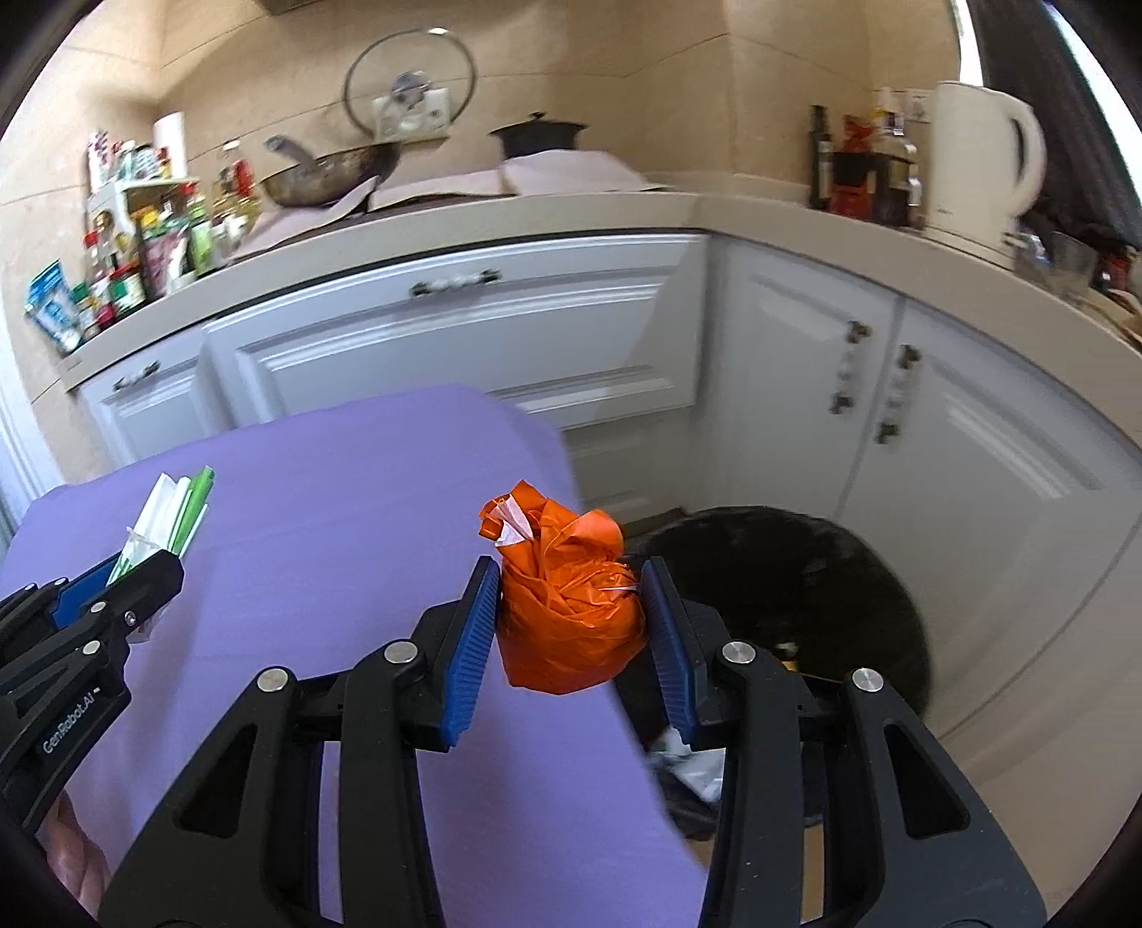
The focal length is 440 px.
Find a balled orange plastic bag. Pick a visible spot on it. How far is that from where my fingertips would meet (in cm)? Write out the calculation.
Where the fingertips would meet: at (576, 582), depth ≈ 12.9 cm
Balled orange plastic bag: at (569, 626), depth ≈ 9.8 cm
Ahead = object depth − fingertip depth = 9.8 − 12.9 = -3.1 cm
Right of the fingertips ≈ -0.2 cm
Down from the fingertips ≈ 0.2 cm
Total distance = √(ahead² + right² + down²) = √((-3.1)² + (-0.2)² + 0.2²) = 3.1 cm
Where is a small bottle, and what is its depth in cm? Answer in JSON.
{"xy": [819, 136], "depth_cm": 59.6}
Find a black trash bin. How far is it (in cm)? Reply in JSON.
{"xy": [783, 575], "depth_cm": 37.0}
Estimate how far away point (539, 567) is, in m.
0.110
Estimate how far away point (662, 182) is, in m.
0.904
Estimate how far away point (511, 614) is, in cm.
10.6
